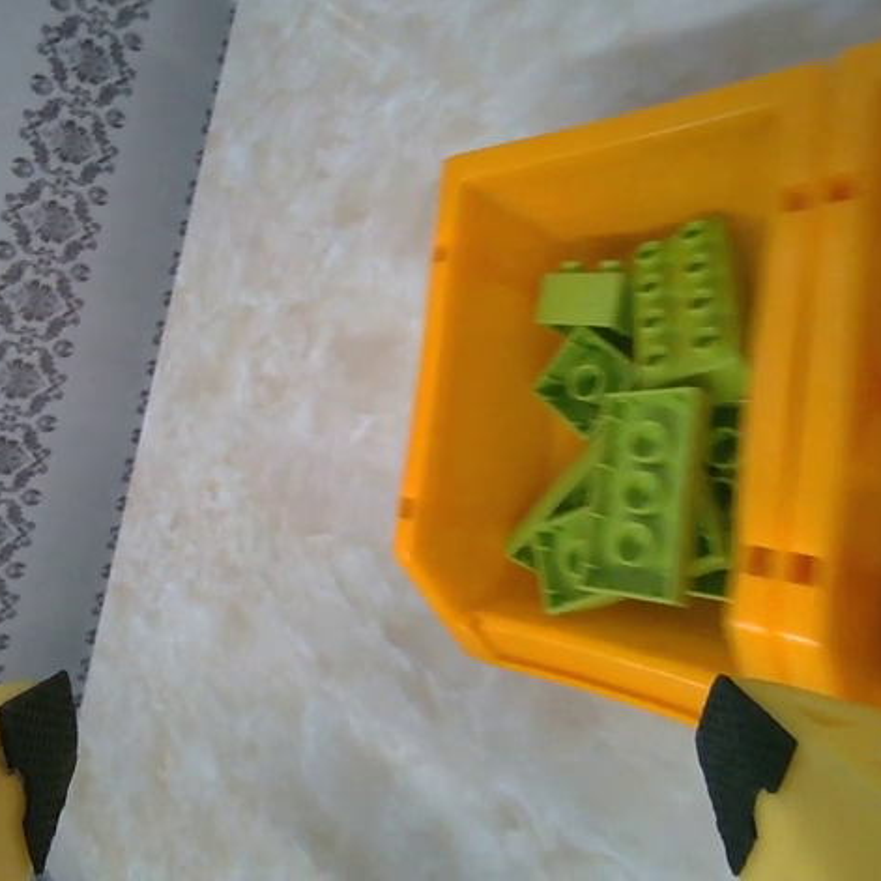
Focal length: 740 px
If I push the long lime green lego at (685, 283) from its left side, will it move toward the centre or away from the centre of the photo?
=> away from the centre
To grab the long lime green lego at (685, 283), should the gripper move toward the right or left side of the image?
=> right
